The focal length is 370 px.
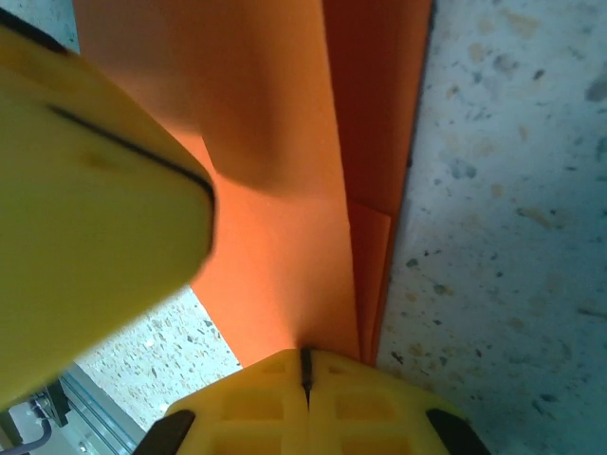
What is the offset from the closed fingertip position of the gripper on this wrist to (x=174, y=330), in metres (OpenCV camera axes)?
(-0.050, 0.002, 0.043)

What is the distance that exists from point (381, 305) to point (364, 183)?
1.00 inches

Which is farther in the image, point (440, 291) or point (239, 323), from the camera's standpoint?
point (239, 323)

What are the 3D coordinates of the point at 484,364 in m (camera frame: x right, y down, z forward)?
(0.032, 0.024, 0.065)

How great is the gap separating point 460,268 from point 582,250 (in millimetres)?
17

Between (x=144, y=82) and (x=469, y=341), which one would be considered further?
(x=144, y=82)

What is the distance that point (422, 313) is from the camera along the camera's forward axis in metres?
0.069

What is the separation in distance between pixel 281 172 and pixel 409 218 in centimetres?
2.5

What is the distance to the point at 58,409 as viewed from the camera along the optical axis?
12.35 inches

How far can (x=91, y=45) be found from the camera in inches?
3.88

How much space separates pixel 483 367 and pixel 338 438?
1.15 inches

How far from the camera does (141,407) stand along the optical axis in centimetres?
19.4

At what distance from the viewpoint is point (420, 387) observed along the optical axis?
76 mm

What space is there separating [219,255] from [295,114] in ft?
0.151

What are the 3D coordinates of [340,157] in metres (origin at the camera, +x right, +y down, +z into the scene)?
(0.006, -0.012, 0.062)

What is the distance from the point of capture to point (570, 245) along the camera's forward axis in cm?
5.1

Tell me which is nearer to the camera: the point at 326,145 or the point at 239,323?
the point at 326,145

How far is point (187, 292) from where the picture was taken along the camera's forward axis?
4.73 inches

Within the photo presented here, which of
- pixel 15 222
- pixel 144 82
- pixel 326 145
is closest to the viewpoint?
pixel 15 222

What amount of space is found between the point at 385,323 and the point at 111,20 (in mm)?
96

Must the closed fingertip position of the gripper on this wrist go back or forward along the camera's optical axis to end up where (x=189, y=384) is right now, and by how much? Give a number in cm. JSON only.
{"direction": "forward", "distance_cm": 5.4}

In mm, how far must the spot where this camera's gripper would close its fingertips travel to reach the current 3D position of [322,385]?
23

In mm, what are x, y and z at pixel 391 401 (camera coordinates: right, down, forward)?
(16, 31, 67)

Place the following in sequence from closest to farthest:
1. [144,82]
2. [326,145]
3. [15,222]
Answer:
[15,222], [326,145], [144,82]

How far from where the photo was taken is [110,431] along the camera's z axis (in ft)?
0.853

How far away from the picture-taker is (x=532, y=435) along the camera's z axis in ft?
0.211

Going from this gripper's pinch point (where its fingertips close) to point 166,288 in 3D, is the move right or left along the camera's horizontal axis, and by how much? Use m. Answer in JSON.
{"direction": "left", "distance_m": 0.021}
